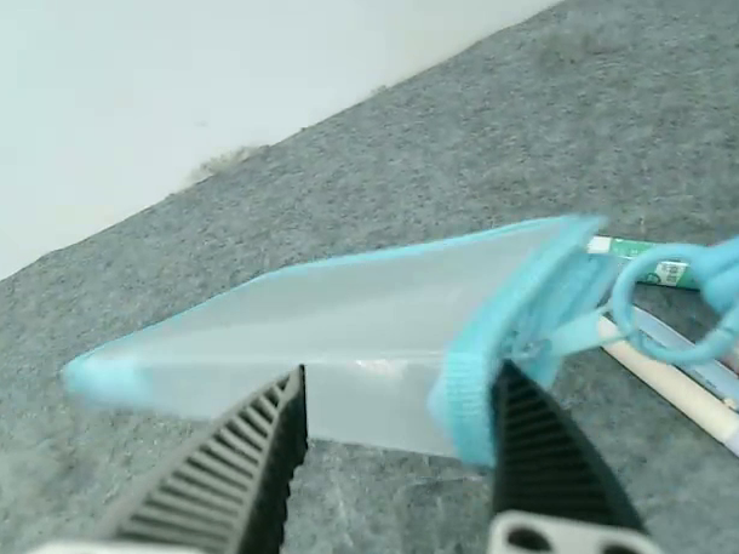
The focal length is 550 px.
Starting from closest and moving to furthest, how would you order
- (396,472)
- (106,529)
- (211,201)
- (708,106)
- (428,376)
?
1. (106,529)
2. (428,376)
3. (396,472)
4. (708,106)
5. (211,201)

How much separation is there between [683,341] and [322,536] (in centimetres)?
15.7

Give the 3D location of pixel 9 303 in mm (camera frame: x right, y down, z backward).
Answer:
(-242, 18, -366)

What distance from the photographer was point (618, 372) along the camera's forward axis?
0.695 ft

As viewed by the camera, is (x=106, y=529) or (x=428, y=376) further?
(x=428, y=376)

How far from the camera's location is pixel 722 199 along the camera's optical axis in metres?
0.245

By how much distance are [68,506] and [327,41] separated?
1.045ft

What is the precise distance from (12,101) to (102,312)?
136 millimetres

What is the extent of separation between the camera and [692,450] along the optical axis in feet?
0.615

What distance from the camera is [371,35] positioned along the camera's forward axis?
0.391 metres

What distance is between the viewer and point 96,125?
35.7 cm

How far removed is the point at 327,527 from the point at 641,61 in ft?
0.983

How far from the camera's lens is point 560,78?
33.3 centimetres

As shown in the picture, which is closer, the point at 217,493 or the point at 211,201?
the point at 217,493

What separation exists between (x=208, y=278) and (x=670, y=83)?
0.919 feet

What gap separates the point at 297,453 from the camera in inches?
4.55

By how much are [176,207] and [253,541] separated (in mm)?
342

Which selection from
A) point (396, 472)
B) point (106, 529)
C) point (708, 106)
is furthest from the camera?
point (708, 106)

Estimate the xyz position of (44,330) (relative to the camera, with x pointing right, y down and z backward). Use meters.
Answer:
(-0.201, 0.033, -0.337)

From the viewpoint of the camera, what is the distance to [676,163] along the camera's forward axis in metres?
0.265

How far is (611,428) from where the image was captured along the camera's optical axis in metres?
0.200

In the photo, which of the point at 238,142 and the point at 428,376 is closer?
the point at 428,376

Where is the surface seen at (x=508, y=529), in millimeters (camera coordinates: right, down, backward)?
(19, 34, -73)
